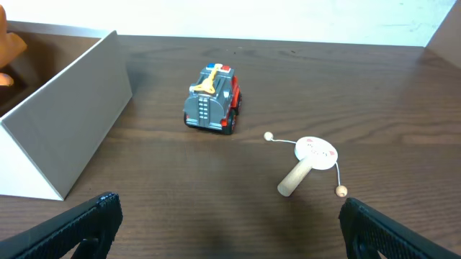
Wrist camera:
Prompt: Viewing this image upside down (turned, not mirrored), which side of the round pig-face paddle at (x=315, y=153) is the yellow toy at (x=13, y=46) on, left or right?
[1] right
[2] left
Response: [1]

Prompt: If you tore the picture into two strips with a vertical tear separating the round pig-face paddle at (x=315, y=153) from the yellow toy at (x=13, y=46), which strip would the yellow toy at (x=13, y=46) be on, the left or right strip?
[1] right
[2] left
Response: [2]

